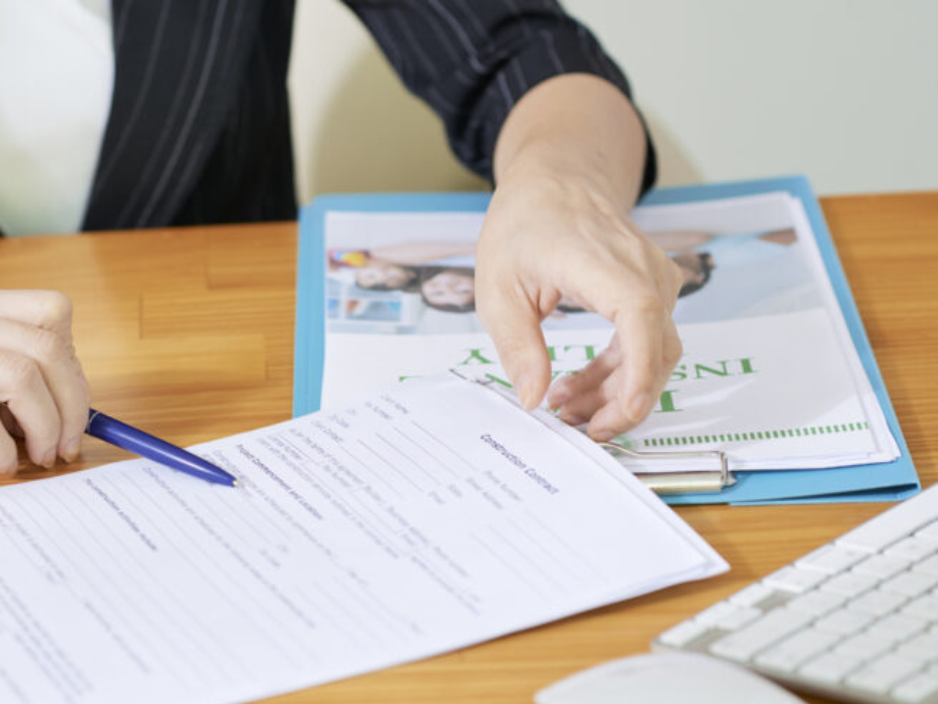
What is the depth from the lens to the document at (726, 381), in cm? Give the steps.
Edge pixels: (323, 330), (851, 334)
Physical size across the line of sight ≈ 21.9 cm
Apparent size = sqrt((851 - 323)^2 + (334 - 330)^2) = 528 px
Focal length ≈ 3380 px
Distance from the camera = focal length * physical size / apparent size = 3380 * 21.9 / 528 = 140.2 cm
